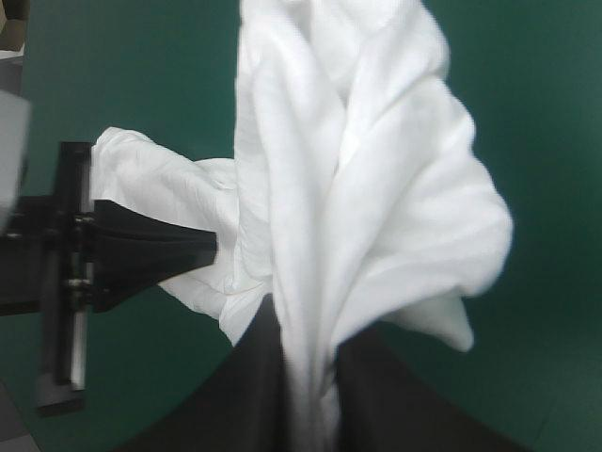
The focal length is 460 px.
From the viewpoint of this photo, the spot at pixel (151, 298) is 41.6 cm away.
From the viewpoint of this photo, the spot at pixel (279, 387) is 8.3 cm away.
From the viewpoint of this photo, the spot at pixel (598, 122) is 18.7 cm away.
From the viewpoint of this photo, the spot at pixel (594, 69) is 18.8 cm away.
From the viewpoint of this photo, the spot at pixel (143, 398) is 41.4 cm away.
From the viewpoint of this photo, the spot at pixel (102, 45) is 52.2 cm away.
